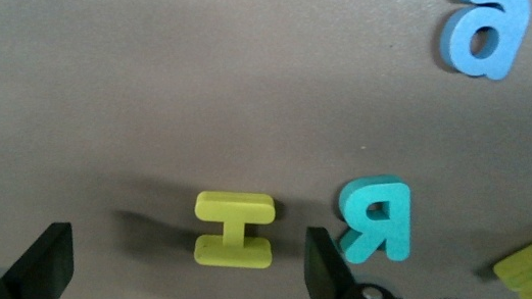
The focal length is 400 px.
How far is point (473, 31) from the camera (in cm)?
13.6
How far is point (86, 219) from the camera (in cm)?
16.6
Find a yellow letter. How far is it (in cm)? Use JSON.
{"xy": [234, 230], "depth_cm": 15.9}
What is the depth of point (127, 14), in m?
0.147
